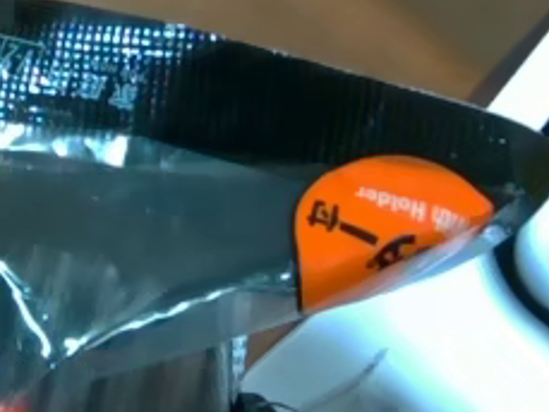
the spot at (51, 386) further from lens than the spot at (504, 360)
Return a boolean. False
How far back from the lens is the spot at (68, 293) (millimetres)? 71 millimetres.
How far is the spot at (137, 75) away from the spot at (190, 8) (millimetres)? 145 millimetres.
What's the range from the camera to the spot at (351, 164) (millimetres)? 74 millimetres.
